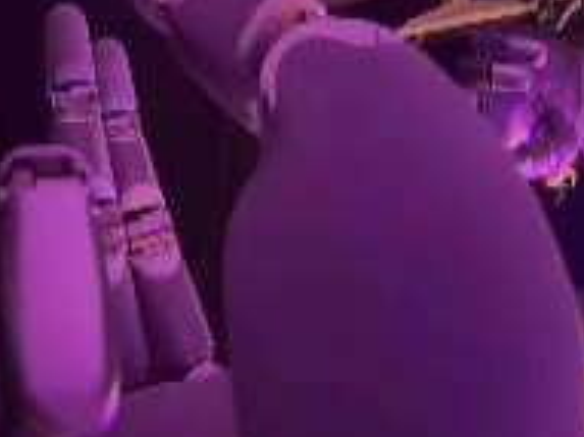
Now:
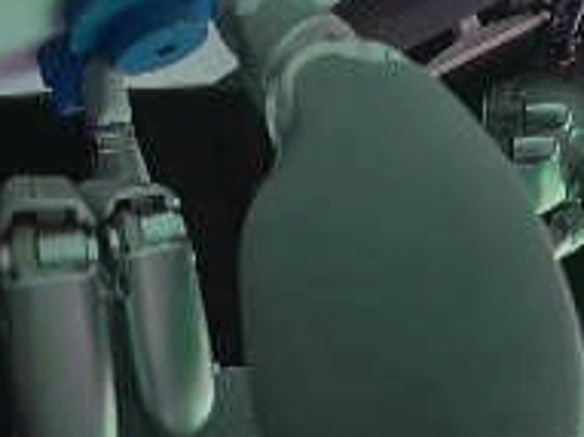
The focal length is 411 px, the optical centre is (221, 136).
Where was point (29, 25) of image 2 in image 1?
out of view
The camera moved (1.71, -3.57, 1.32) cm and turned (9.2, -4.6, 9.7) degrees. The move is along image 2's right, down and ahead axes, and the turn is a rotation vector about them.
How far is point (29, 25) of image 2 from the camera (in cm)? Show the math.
In image 1: out of view, so can't triangulate
Depth ≈ 13.1 cm
